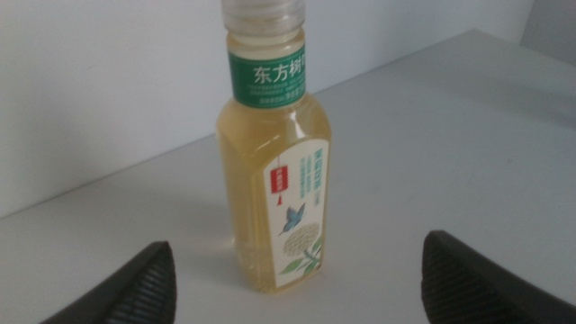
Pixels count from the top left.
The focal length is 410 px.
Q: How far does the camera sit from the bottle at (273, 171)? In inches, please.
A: Estimated at 9.3 inches.
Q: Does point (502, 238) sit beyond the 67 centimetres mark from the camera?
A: No.
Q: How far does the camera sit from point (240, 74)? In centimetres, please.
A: Somewhere near 21.5 centimetres.
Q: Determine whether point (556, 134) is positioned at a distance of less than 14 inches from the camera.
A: No.
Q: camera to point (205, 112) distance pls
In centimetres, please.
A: Approximately 44.7 centimetres.
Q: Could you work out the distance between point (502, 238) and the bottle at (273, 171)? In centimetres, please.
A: Straight line: 22.5 centimetres.
